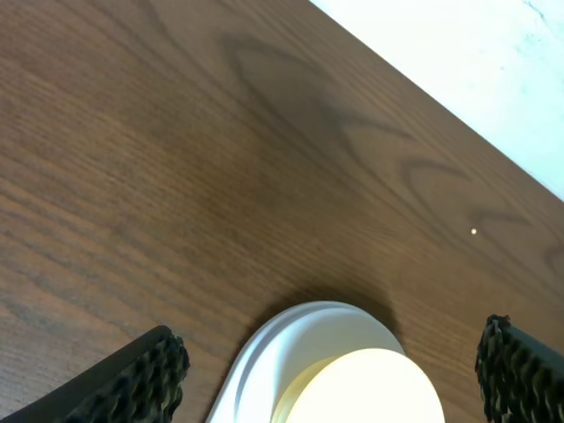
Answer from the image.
Q1. up or down, end-effector frame, gripper line to the bowl located at [357, 394], how far
No need to be exact.
A1. down 0.13 m

Q2. Would the gripper still be short of the bowl located at [357, 394] after advancing 0.2 m in the direction it points?
A2. no

